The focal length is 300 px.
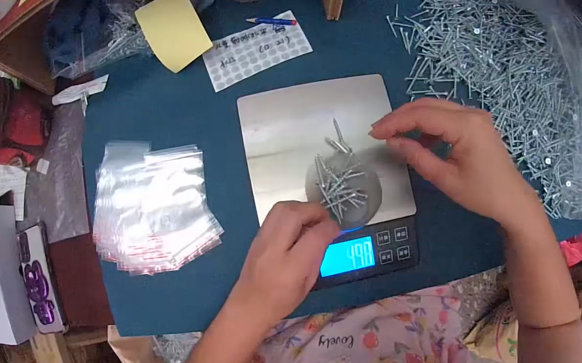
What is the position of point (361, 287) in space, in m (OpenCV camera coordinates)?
(0.078, 0.119, 0.316)

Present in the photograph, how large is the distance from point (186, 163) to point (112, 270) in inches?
6.62

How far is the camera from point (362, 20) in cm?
35.7

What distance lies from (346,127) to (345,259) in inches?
5.48

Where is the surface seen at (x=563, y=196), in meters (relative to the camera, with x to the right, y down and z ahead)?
(0.391, 0.005, 0.301)

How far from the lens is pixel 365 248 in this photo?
1.003 ft

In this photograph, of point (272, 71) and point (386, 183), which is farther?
point (272, 71)

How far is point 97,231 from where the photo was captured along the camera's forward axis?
0.327 metres

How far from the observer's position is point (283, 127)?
30.4 cm

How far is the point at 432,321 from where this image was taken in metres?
0.333

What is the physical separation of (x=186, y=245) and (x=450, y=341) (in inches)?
15.02

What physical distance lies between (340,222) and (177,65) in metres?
0.270

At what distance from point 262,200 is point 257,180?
0.79 inches

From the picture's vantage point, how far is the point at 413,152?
211mm

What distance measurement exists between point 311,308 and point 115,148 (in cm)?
31.8

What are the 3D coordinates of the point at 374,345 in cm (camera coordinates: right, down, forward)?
(9.4, 18.9, 30.0)

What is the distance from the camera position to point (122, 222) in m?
0.325

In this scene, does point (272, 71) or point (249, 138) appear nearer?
point (249, 138)

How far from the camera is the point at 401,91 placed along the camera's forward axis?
338 mm

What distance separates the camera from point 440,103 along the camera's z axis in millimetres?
190
